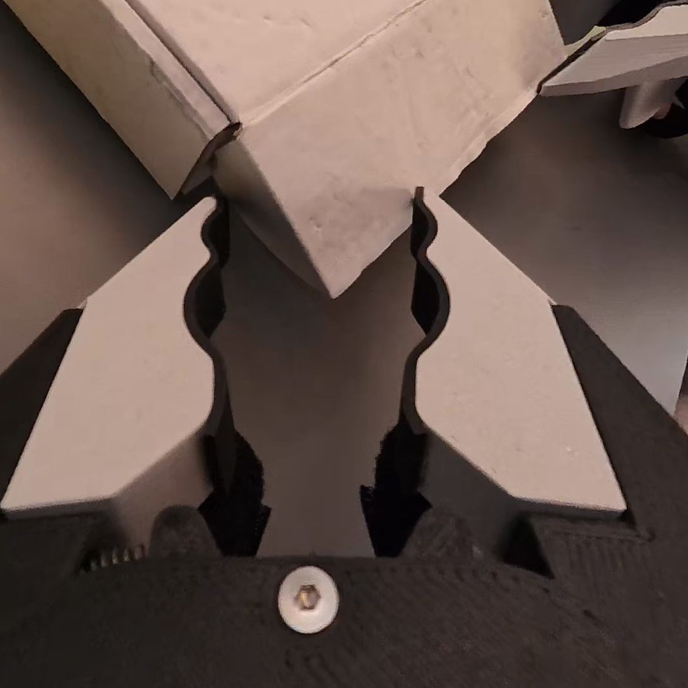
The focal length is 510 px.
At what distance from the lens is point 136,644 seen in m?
0.053

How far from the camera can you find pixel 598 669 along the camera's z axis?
2.10 inches

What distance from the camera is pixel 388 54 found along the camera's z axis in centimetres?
13.2

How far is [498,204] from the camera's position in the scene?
224 mm

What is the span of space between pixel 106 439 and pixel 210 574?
0.026m

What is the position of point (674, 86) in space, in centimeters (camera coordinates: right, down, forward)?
(13.8, -10.9, 20.1)

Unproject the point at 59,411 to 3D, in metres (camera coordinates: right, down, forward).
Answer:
(-0.041, 0.009, 0.076)

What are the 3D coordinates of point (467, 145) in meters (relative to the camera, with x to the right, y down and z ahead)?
(0.040, -0.066, 0.158)

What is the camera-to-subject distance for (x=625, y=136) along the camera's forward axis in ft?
0.894

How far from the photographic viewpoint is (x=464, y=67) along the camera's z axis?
0.499 feet

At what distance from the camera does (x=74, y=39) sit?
0.120m

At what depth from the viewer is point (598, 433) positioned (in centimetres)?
7.5

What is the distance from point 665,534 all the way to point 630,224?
9.43 inches

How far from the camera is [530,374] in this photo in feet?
0.271
